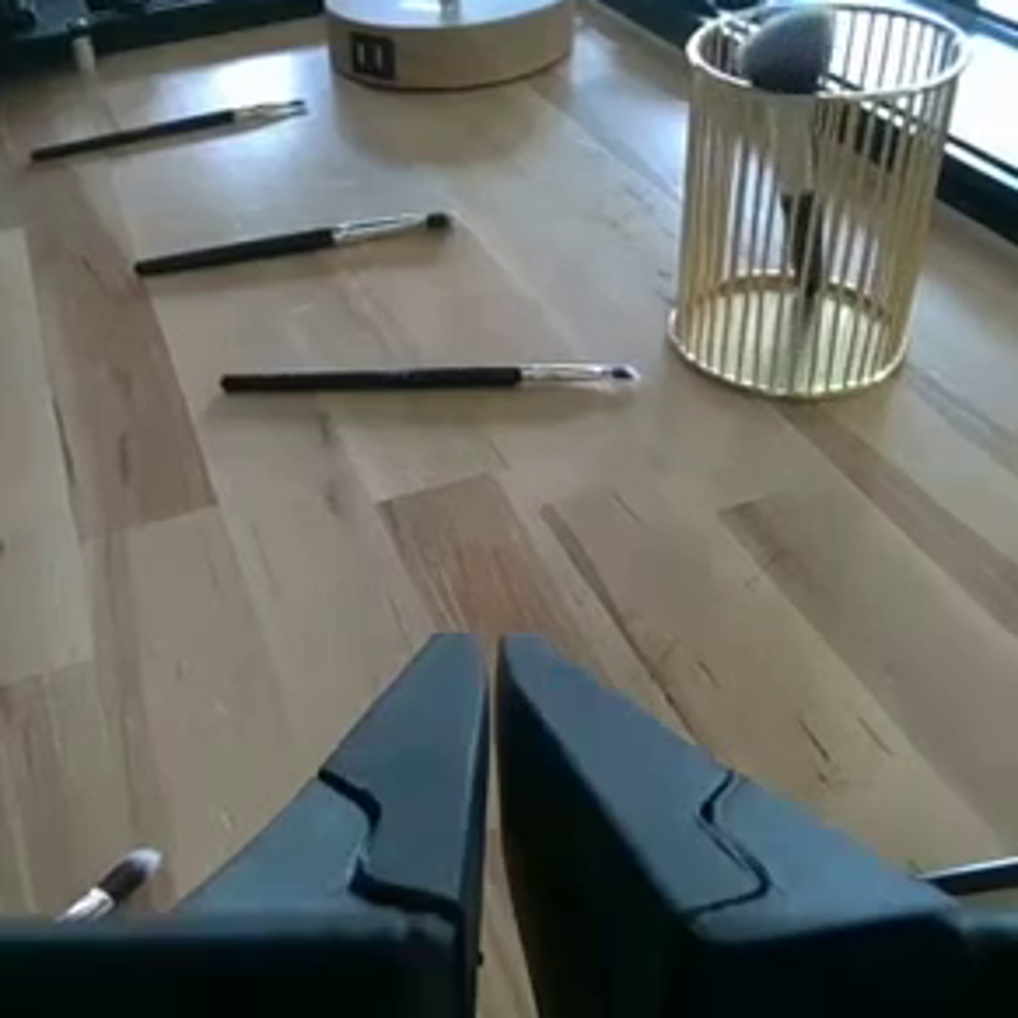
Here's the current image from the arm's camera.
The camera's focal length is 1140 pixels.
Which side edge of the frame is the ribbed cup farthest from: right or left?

left

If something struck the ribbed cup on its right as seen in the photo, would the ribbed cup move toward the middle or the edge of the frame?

the middle

